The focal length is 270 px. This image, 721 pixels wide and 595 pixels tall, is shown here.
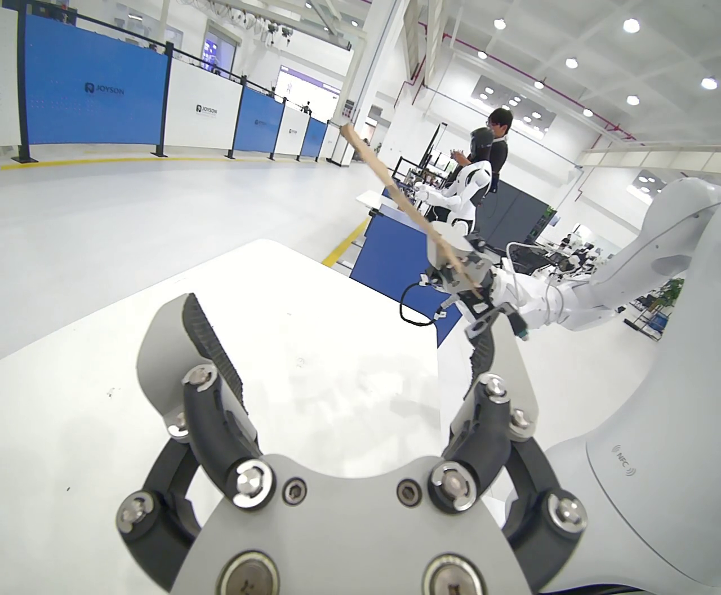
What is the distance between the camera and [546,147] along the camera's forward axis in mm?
5991

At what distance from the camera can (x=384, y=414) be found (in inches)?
18.24

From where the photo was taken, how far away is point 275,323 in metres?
0.542

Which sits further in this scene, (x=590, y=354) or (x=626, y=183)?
(x=626, y=183)

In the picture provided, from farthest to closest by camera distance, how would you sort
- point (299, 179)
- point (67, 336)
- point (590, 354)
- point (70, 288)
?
point (299, 179)
point (590, 354)
point (70, 288)
point (67, 336)

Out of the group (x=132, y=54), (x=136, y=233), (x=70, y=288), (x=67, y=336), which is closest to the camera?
(x=67, y=336)

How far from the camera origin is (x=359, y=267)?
136.1 centimetres

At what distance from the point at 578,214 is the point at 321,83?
6.690m

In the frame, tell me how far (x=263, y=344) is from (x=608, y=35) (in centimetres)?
690.6

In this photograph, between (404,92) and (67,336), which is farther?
(404,92)

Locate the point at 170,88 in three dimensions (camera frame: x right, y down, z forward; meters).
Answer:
(-1.980, -2.376, 2.783)

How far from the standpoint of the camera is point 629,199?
5.329 m

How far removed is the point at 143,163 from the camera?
2.772m

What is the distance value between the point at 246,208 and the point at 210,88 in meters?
1.869

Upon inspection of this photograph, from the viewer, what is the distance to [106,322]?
389 mm

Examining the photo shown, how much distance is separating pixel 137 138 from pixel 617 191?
8599 mm

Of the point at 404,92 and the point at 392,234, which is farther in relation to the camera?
the point at 404,92

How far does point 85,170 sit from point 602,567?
3.513 meters

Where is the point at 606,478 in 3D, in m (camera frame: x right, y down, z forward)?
(0.295, 0.201, 0.283)

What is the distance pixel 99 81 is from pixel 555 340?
5601 millimetres

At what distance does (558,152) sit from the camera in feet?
19.777

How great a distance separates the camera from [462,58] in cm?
571.4

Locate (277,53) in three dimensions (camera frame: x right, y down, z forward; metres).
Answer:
(-1.693, -5.790, 5.911)
